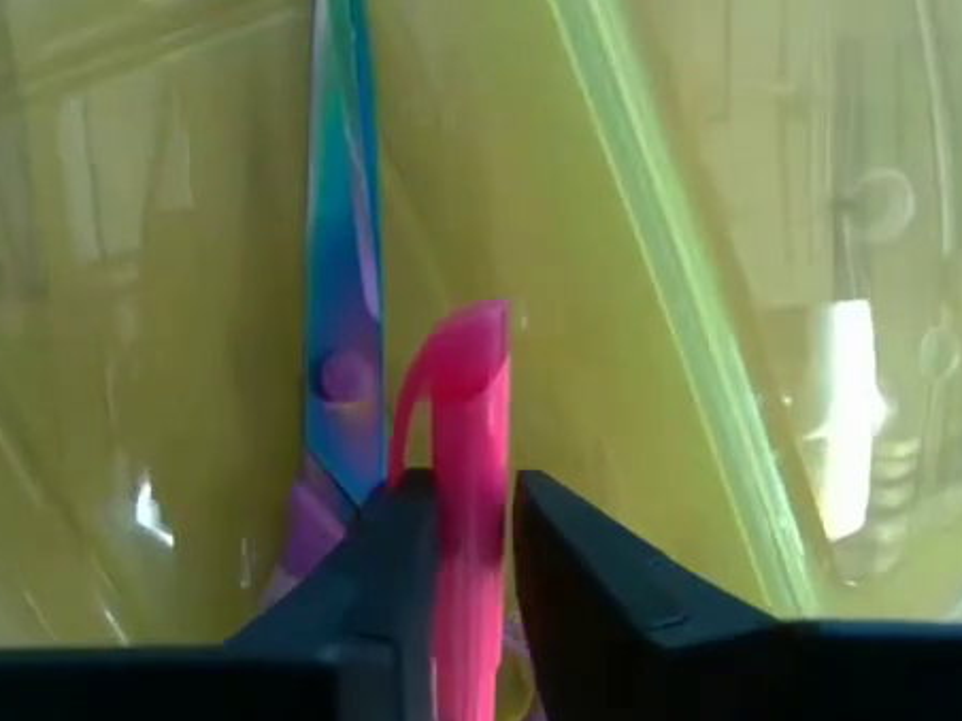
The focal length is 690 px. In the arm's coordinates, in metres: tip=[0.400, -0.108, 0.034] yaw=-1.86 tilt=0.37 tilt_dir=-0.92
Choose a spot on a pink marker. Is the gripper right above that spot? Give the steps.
Pink marker: at (458, 422)
Going straight down, the gripper lands at: (473, 496)
Gap right in the picture ≈ -0.005 m
Gap up in the picture ≈ 0.013 m
Picture right, in the arm's axes = (cos(yaw), sin(yaw)) = (cos(-1.86), sin(-1.86)) = (-0.285, -0.958)
Picture up, in the arm's axes = (-sin(yaw), cos(yaw)) = (0.958, -0.285)
Move = gap right · picture right + gap up · picture up = -0.005 · (-0.285, -0.958) + 0.013 · (0.958, -0.285) = (0.014, 0.001) m
New position = tip + move = (0.400, -0.108) + (0.014, 0.001) = (0.414, -0.107) m
Distance to move = √(0.014² + 0.001²) = 0.014 m
Lined up (within 0.02 m)? 0.014 < 0.02, so yes
